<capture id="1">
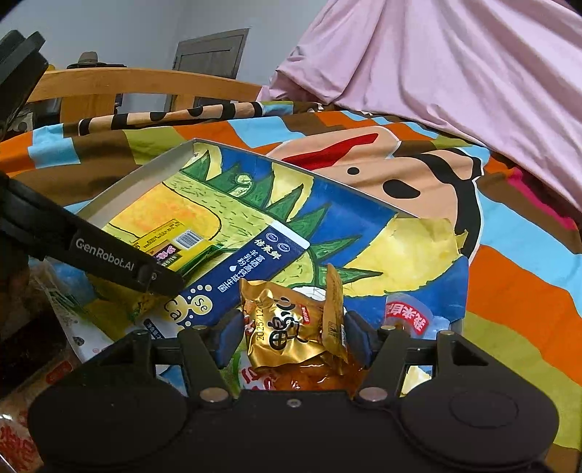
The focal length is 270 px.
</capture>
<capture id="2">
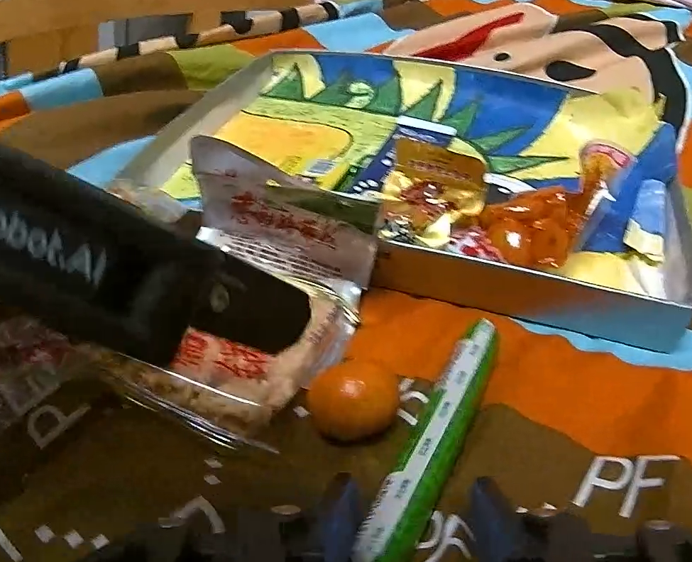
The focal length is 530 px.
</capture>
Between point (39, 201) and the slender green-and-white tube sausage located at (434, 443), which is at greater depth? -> The slender green-and-white tube sausage located at (434, 443).
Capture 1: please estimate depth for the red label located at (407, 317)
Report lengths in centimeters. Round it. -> 16 cm.
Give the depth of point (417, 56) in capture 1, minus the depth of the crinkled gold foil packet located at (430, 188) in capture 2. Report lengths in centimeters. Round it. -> 17 cm.
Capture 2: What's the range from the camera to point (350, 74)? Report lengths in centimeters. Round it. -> 46 cm.
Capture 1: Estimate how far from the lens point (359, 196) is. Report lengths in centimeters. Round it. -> 29 cm.
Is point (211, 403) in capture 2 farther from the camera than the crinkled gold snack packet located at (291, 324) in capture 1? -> Yes.
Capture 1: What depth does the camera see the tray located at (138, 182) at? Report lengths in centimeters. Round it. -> 27 cm.
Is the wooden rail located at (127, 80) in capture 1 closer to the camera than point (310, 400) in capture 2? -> No.
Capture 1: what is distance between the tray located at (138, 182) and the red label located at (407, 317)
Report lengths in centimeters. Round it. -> 30 cm.
